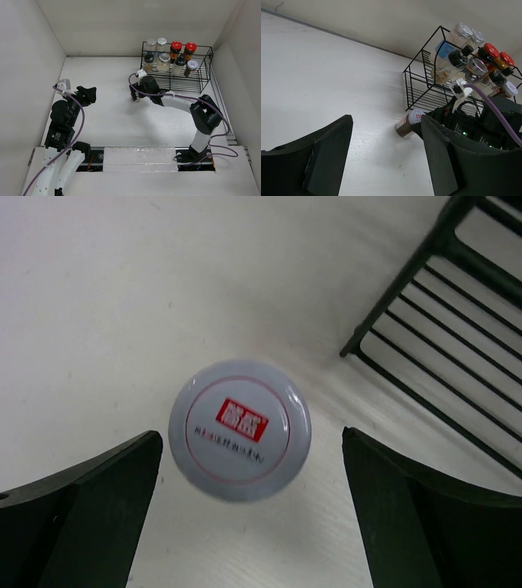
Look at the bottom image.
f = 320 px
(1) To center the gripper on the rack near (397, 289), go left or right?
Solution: right
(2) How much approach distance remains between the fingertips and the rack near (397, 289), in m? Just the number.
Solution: 0.083
